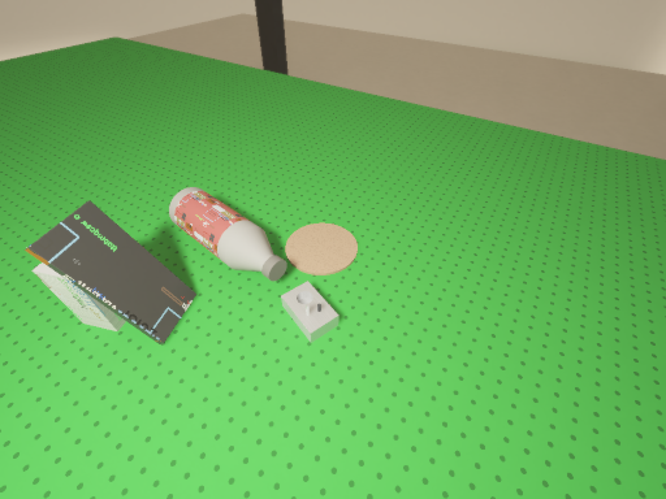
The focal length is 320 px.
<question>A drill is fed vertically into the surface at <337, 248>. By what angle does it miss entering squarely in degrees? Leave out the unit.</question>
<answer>0</answer>
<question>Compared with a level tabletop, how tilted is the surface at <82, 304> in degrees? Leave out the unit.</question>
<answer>90</answer>
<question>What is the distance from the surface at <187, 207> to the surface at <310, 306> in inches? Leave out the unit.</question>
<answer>9</answer>
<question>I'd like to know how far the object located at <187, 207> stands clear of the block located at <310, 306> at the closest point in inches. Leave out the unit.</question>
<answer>1</answer>
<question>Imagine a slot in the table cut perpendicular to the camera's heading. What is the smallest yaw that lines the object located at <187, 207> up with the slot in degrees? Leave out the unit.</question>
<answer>41</answer>
